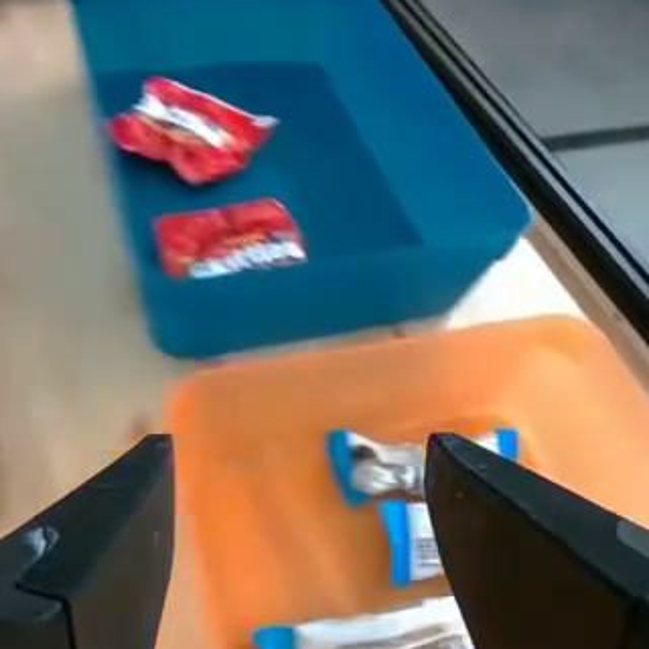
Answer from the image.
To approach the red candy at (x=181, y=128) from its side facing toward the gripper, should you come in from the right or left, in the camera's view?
Right.

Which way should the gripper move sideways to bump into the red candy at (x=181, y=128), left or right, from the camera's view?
Left.

